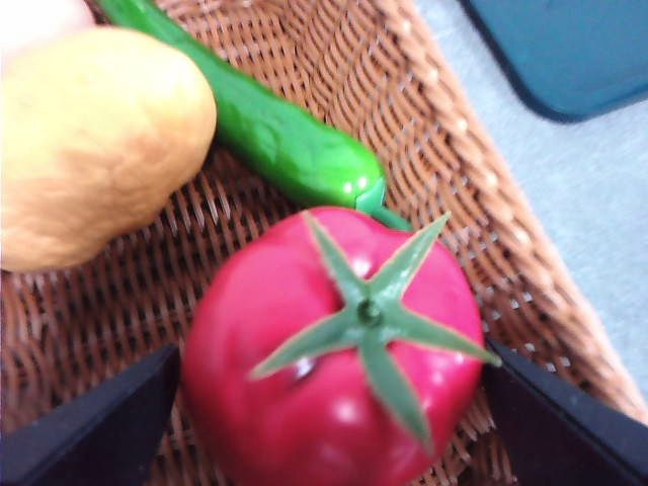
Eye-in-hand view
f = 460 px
Q: What planar nudge makes the fingers point straight at the orange-yellow fruit near column 91, row 142?
A: left by 7.3 cm, then up by 5.1 cm
Q: If the end effector travels 2.6 cm straight along where it's pointed, does it stop short of the orange-yellow fruit near column 91, row 142?
A: yes
Q: If the end effector should aim straight at the green cucumber near column 273, row 138, what in-plane move is needed?
A: left by 2.3 cm, then up by 4.7 cm
Q: depth of the tomato near column 330, row 354
A: around 9.9 cm
